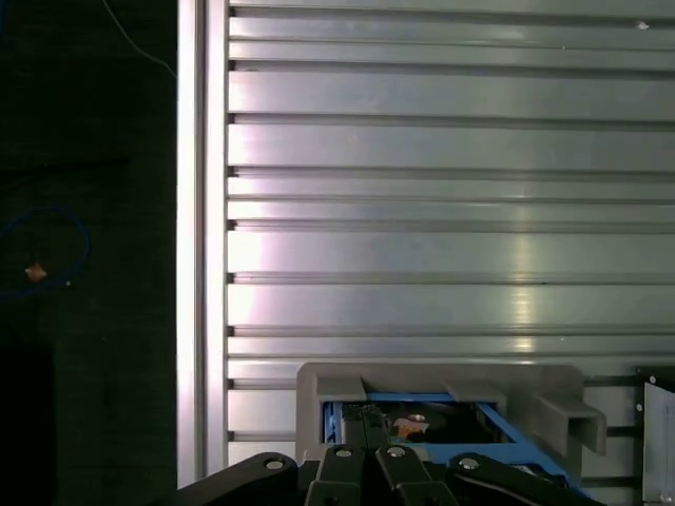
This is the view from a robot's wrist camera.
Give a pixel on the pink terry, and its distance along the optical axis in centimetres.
I don't see any pink terry in this image.
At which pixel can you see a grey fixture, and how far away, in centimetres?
(x=443, y=383), 31.1 centimeters
